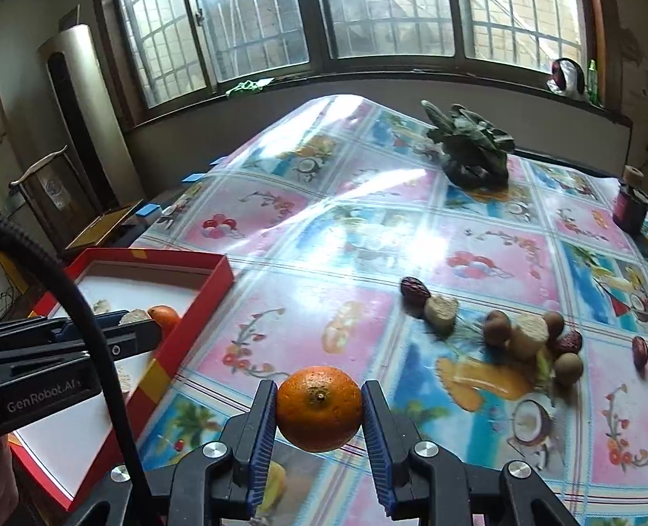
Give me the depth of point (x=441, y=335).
0.222 meters
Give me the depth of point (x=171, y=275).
0.323 meters
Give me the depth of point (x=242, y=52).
1.444 meters
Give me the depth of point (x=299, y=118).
0.545 meters
